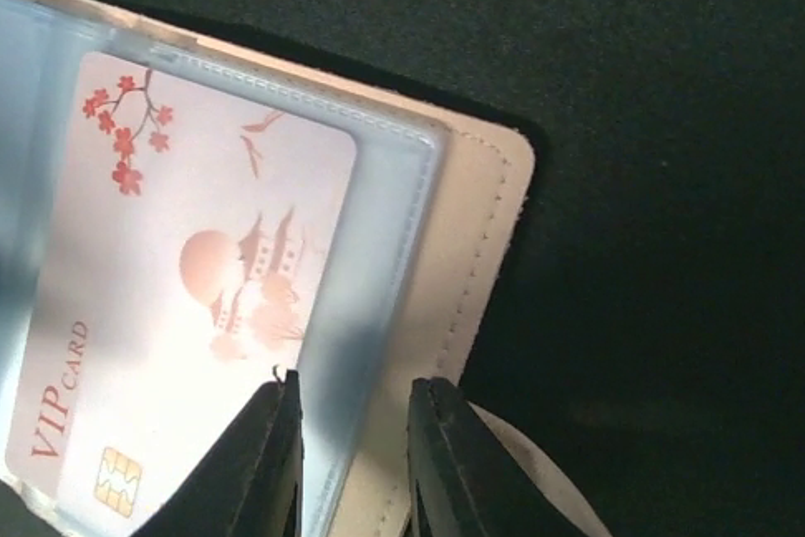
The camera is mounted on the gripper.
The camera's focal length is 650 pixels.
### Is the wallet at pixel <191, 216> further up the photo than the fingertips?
yes

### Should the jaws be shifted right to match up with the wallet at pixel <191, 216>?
no

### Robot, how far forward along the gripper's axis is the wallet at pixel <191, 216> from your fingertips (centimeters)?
2.4

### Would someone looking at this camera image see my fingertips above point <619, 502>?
yes

